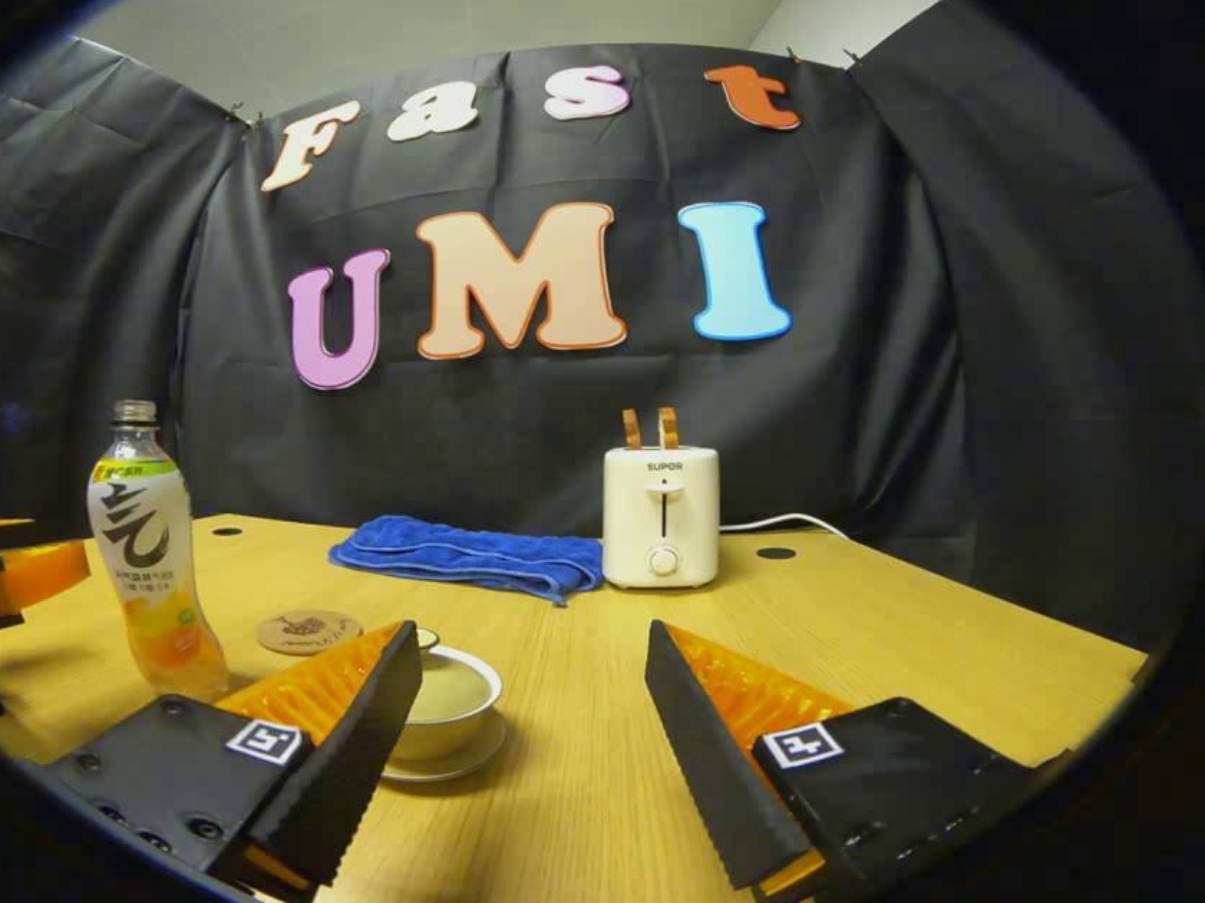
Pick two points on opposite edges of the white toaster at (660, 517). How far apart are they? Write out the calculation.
Real size ~ 11.6 cm
Edges: (604, 517), (719, 517)
Apparent size = 719 - 604 = 115 px
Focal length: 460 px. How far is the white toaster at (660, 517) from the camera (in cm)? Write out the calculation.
Distance from the camera = focal length * real size / apparent size = 460 * 11.6 / 115 = 46.4 cm
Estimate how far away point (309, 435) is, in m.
0.83
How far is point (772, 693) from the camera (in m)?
0.09
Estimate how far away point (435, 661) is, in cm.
19.4
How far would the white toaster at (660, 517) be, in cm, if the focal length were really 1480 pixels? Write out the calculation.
Distance from the camera = focal length * real size / apparent size = 1480 * 11.6 / 115 = 149.3 cm
